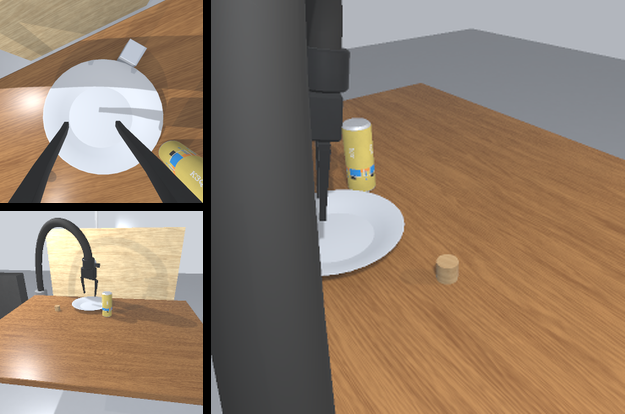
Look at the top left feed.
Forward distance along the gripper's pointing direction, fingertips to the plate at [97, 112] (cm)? 6.2 cm.
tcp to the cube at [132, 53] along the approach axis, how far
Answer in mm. 46 mm.
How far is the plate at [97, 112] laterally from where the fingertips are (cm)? 1.5 cm right.
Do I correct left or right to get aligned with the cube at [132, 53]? Right.
